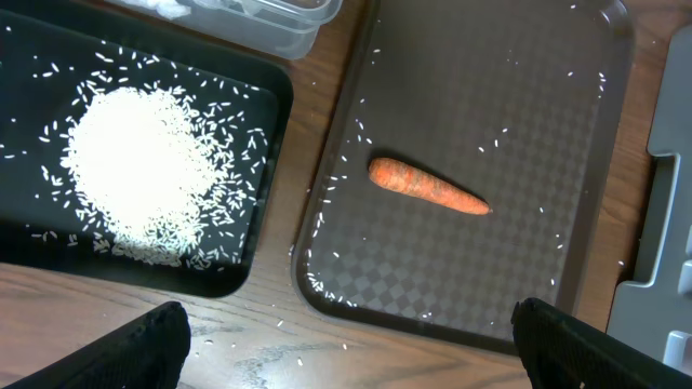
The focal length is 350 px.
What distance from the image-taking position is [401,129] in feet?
1.106

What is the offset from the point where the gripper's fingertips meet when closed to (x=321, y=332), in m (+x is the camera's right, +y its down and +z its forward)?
(-0.024, 0.091, 0.224)

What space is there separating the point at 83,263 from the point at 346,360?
23.5 centimetres

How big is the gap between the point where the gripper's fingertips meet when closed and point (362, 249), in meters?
0.233

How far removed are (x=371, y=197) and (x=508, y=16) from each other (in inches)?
9.59

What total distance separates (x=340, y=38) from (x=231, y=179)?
0.539ft

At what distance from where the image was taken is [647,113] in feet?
1.342

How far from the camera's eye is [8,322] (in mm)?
265

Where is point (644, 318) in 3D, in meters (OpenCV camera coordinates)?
(0.306, 0.127, 0.359)

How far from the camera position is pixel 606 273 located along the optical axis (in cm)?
39.1

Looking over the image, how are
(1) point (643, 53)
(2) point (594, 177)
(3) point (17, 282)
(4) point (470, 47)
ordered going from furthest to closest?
(1) point (643, 53), (2) point (594, 177), (4) point (470, 47), (3) point (17, 282)

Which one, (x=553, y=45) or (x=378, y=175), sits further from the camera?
(x=553, y=45)

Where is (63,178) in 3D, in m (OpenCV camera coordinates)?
(-0.225, -0.013, 0.274)

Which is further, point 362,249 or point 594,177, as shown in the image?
point 594,177

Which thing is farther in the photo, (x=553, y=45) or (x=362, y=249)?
(x=553, y=45)

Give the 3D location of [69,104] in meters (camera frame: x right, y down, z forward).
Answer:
(-0.221, -0.072, 0.276)

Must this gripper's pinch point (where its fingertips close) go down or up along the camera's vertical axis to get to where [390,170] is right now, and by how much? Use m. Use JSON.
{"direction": "up", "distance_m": 0.056}

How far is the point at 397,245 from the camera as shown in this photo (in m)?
0.334

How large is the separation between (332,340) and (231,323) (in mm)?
91

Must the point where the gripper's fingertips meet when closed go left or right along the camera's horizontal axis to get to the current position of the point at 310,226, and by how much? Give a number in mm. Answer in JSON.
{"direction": "left", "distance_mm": 33}

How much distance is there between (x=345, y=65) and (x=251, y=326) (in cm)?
25.1

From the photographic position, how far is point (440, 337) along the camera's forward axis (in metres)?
0.340

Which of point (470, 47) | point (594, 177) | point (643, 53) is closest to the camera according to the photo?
point (470, 47)

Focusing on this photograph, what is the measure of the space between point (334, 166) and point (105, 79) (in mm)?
200

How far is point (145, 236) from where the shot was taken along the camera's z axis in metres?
0.286

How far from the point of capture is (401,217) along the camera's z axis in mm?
336

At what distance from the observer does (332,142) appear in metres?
0.321
